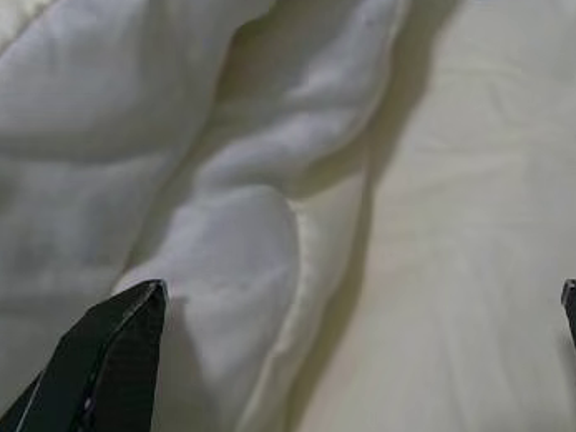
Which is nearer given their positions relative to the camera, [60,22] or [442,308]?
[60,22]

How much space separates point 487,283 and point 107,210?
90 mm

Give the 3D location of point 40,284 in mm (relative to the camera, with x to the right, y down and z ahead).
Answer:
(-40, 11, 110)

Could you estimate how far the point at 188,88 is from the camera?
0.13 m

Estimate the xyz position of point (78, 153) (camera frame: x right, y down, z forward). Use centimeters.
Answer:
(-3.4, -1.0, 11.0)

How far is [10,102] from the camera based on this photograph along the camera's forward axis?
0.10m

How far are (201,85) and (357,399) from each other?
0.07 metres

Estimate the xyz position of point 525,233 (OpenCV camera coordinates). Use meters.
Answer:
(0.060, 0.004, 0.170)

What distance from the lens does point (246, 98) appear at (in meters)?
0.16

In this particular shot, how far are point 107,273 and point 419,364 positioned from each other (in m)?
0.07

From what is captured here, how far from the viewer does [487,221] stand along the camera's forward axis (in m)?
0.17

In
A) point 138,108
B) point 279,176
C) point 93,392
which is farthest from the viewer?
point 279,176

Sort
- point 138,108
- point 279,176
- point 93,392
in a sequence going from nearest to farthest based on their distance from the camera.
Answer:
point 93,392
point 138,108
point 279,176

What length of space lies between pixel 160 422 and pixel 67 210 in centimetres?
4.0

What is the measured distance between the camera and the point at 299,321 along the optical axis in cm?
14.1

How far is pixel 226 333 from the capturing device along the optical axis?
0.13 meters

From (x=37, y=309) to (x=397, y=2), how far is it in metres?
0.14

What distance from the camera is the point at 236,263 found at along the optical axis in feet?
0.46

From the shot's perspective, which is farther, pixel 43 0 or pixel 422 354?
pixel 422 354

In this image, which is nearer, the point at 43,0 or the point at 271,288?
the point at 43,0

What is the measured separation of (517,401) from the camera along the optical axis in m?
0.14

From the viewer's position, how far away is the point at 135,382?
9.3 cm

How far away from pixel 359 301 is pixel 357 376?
0.063ft
